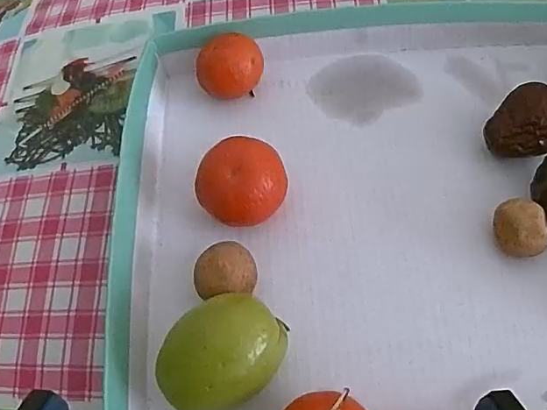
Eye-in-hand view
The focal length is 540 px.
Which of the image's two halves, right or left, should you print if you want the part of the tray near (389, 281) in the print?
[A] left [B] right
[B] right

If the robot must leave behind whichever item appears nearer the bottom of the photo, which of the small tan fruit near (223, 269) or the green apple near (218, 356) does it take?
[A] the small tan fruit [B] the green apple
[A] the small tan fruit

